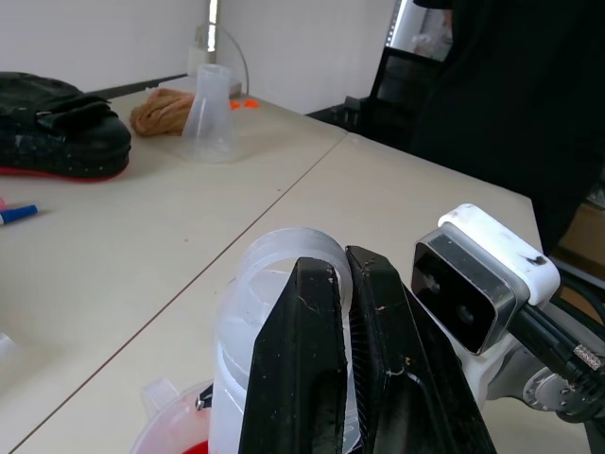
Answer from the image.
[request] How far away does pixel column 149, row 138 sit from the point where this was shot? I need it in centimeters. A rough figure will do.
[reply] ~58 centimeters.
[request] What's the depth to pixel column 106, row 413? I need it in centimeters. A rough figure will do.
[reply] ~25 centimeters.
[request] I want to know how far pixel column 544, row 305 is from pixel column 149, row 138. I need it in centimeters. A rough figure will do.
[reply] ~58 centimeters.
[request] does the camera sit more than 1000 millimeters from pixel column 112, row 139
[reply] No.
